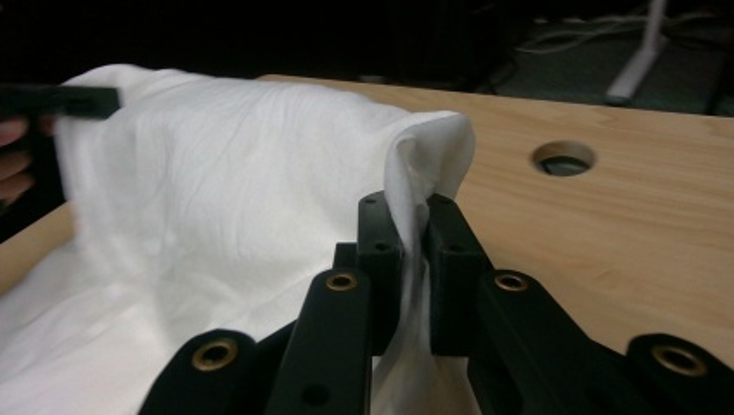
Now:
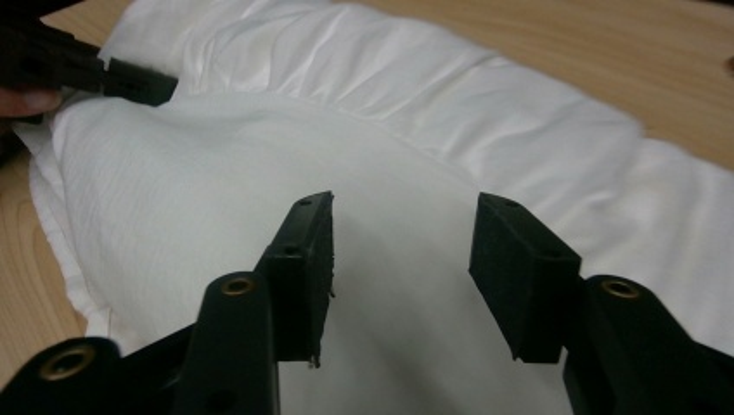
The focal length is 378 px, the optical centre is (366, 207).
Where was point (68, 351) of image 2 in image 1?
on the gripper
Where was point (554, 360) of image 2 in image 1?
on the gripper
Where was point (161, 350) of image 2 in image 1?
on the gripper
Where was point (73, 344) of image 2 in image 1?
on the gripper
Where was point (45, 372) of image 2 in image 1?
on the gripper
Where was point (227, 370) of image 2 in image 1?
on the gripper
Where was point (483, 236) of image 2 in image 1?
on the gripper
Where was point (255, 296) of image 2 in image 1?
on the gripper
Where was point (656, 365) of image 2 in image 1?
on the gripper
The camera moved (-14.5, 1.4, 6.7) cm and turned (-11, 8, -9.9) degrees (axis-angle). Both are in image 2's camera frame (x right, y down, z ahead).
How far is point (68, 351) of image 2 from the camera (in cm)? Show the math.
In image 1: it moves with the camera, so can't triangulate
Depth by eye ≈ 5.7 cm
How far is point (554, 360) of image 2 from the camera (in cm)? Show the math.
In image 1: it moves with the camera, so can't triangulate
Depth by eye ≈ 7.8 cm
